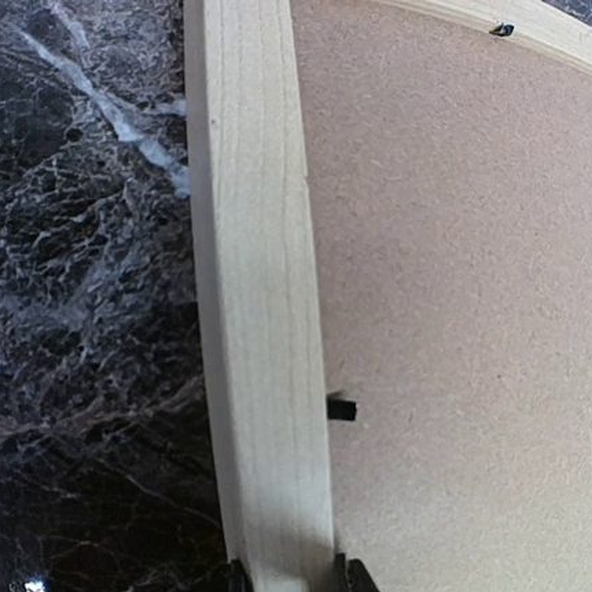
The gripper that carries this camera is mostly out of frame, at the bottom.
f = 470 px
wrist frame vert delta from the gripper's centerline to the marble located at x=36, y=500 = Up: 1.5 centimetres.
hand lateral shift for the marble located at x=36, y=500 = Left: 5.7 centimetres.
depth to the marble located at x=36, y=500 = 9.2 centimetres.
